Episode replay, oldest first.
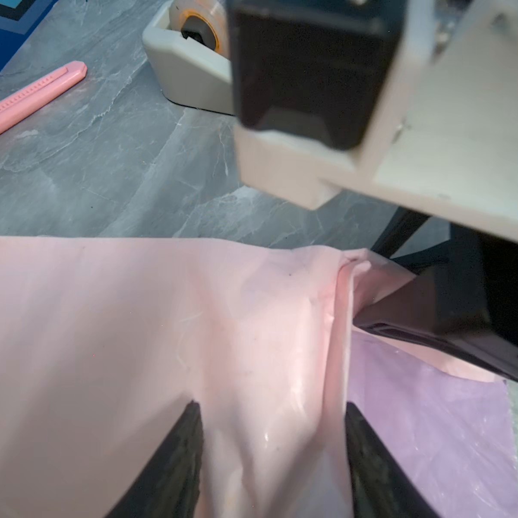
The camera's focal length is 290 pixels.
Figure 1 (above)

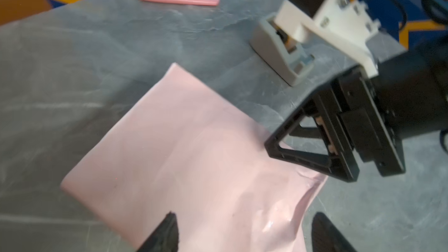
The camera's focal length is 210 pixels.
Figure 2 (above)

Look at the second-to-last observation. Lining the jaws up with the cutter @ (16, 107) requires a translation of 24.4 centimetres to the left and 8.1 centimetres up.
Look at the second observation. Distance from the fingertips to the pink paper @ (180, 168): 11.6 centimetres.
